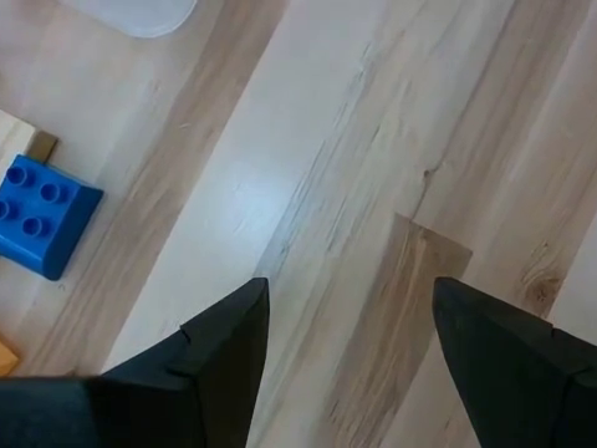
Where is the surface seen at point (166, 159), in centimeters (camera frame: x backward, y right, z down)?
(-19.4, -6.3, -3.0)

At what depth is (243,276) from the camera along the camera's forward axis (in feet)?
0.622

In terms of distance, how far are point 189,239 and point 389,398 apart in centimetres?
11.9

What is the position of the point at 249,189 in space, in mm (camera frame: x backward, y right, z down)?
(-192, -23, -16)

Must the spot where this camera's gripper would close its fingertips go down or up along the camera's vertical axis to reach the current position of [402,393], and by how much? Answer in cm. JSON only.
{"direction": "down", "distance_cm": 5.8}

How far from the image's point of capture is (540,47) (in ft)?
0.621

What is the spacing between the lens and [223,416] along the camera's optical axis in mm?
71

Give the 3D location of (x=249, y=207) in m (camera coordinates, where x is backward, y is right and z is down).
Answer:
(-0.191, -0.023, -0.008)

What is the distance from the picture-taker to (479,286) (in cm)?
18.4

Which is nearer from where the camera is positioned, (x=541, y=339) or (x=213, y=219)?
(x=541, y=339)

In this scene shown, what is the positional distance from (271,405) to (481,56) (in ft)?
0.632

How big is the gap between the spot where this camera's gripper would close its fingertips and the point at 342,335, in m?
0.083

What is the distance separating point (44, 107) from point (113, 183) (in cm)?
5.1

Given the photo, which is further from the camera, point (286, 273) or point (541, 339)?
point (286, 273)

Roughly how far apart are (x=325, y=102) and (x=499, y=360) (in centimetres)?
14.7

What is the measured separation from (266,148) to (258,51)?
48 millimetres

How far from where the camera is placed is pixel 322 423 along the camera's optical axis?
184mm

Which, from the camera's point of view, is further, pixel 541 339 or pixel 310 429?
pixel 310 429

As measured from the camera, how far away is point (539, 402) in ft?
0.206

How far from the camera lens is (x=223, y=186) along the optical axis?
192 mm

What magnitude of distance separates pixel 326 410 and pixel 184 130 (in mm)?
147

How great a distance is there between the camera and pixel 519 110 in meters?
0.188

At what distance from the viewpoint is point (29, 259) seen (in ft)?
0.583

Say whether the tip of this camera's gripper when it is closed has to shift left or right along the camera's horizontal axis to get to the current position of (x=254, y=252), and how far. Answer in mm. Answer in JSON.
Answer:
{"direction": "left", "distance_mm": 35}

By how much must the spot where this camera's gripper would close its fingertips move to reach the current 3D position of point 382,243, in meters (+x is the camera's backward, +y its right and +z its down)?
(-0.078, 0.025, -0.011)
